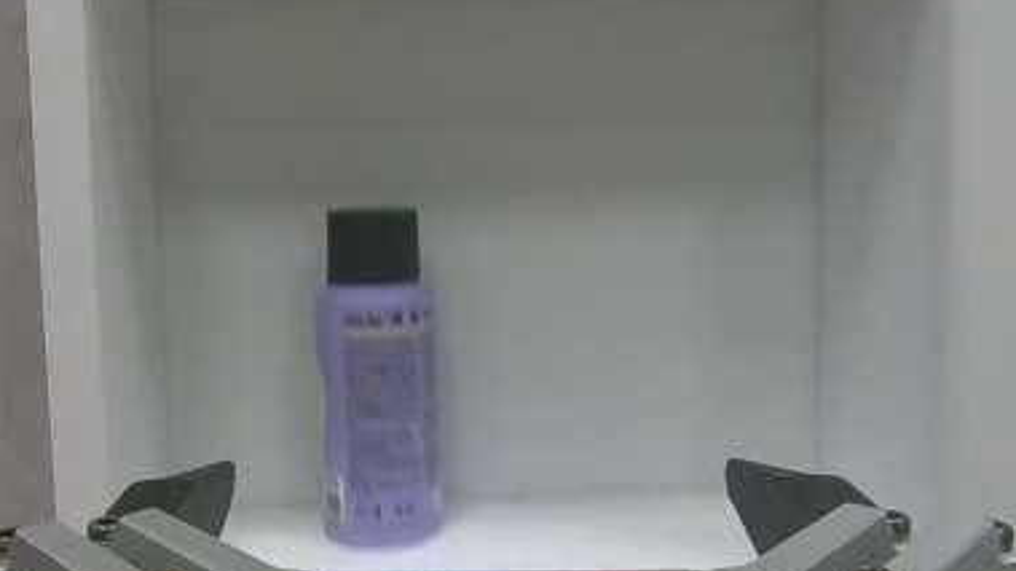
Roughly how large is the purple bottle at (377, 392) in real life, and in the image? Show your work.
Real size: about 11.5 cm
Opposite edges: (371, 209), (382, 544)
Apparent size = sqrt((382 - 371)^2 + (544 - 209)^2) = 335 px
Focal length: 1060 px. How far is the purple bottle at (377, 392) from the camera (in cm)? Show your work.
Distance from the camera = focal length * real size / apparent size = 1060 * 11.5 / 335 = 36.4 cm
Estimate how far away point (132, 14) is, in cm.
34.6
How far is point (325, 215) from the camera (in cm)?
39.5
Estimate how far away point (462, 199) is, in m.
0.397
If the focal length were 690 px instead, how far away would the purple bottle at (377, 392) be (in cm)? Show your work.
Distance from the camera = focal length * real size / apparent size = 690 * 11.5 / 335 = 23.7 cm
